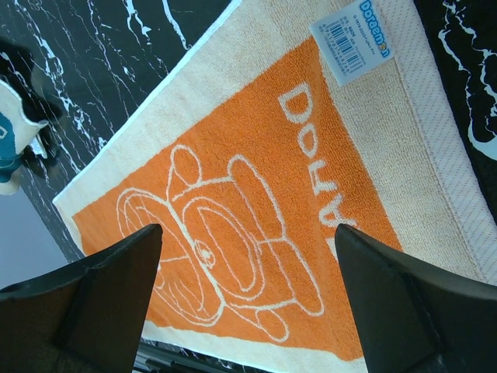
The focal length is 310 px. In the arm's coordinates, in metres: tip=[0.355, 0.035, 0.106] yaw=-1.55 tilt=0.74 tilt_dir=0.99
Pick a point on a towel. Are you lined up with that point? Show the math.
Towel: at (247, 155)
Spot straight below the gripper: (327, 168)
Gap right in the image ≈ -0.070 m
Gap up in the image ≈ -0.006 m (measured in the arm's xy plane; from this camera angle, the point appears above the landing spot)
Image right, in the arm's axes = (cos(yaw), sin(yaw)) = (cos(-1.55), sin(-1.55)) = (0.021, -1.000)
Image up, in the arm's axes = (-sin(yaw), cos(yaw)) = (1.000, 0.021)
Move = gap right × image right + gap up × image up = -0.070 × (0.021, -1.000) + (-0.006) × (1.000, 0.021) = (-0.007, 0.070) m
Target = tip + move = (0.355, 0.035) + (-0.007, 0.070) = (0.348, 0.105) m
Length of the move = √((-0.007)² + 0.070²) = 0.070 m
Lined up (within 0.02 m)? 0.070 ≥ 0.02, so no
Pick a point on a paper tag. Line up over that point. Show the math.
Paper tag: at (351, 38)
Spot straight below the gripper: (327, 168)
Gap right in the image ≈ 0.013 m
Gap up in the image ≈ 0.083 m
Image right, in the arm's axes = (cos(yaw), sin(yaw)) = (cos(-1.55), sin(-1.55)) = (0.021, -1.000)
Image up, in the arm's axes = (-sin(yaw), cos(yaw)) = (1.000, 0.021)
Move = gap right × image right + gap up × image up = 0.013 × (0.021, -1.000) + 0.083 × (1.000, 0.021) = (0.083, -0.011) m
Target = tip + move = (0.355, 0.035) + (0.083, -0.011) = (0.438, 0.024) m
Length of the move = √(0.083² + (-0.011)²) = 0.084 m
Already lined up (within 0.02 m)? 0.084 ≥ 0.02, so no
